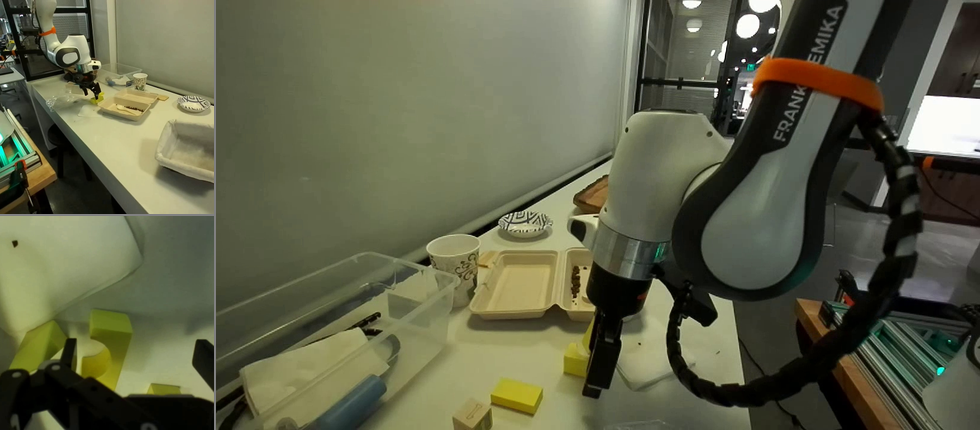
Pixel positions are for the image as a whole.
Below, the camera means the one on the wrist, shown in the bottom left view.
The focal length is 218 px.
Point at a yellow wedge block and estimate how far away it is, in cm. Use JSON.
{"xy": [35, 347], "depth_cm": 15.7}
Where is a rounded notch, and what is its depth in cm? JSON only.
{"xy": [120, 347], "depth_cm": 16.0}
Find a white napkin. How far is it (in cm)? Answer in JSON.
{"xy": [80, 254], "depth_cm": 15.3}
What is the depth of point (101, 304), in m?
0.175
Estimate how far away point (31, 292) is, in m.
0.167
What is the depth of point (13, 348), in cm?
19.5
